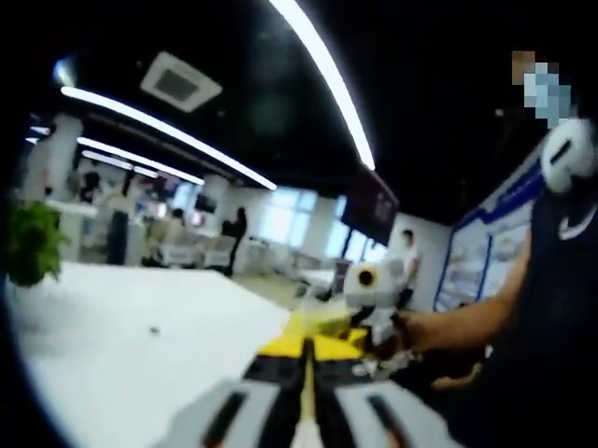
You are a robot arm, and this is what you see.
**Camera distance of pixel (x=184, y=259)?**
2.35 m

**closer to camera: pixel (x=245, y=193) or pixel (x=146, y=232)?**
pixel (x=146, y=232)

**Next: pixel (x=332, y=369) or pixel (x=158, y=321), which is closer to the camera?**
pixel (x=332, y=369)

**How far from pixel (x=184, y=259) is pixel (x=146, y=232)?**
1.03 m

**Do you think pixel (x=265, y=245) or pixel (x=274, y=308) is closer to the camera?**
pixel (x=274, y=308)

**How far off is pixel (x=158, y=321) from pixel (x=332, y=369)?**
0.67 m

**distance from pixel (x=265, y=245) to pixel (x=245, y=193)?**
2.10 m

